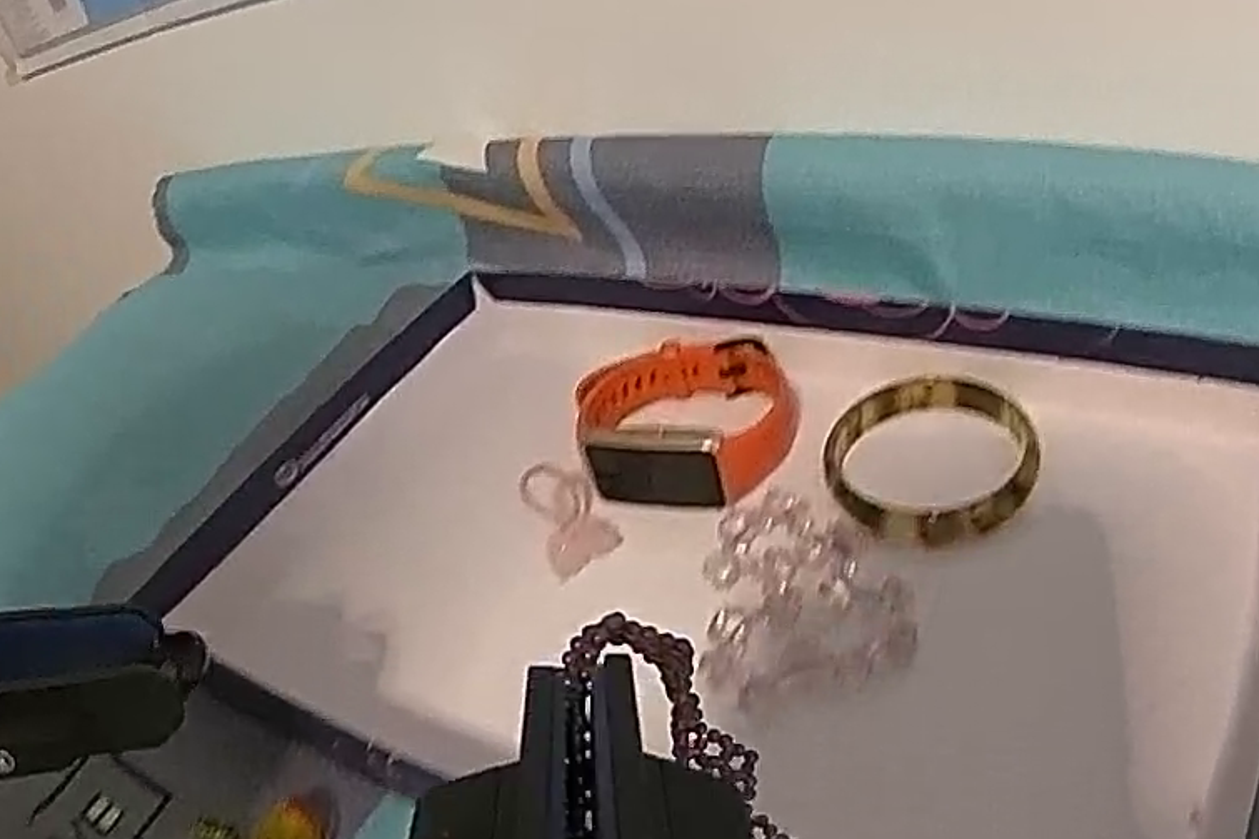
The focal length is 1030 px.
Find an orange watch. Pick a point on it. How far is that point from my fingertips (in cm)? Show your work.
Where the fingertips would meet: at (575, 726), depth ≈ 12.9 cm
Orange watch: at (659, 467), depth ≈ 29.0 cm
Forward = object depth − fingertip depth = 29.0 − 12.9 = 16.1 cm
Right of the fingertips ≈ 2.5 cm
Down from the fingertips ≈ -3.0 cm
Straight-line distance = √(forward² + right² + down²) = √(16.1² + 2.5² + (-3.0)²) = 16.6 cm
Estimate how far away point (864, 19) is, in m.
0.333
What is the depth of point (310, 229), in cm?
55.2
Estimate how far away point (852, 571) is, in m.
0.258
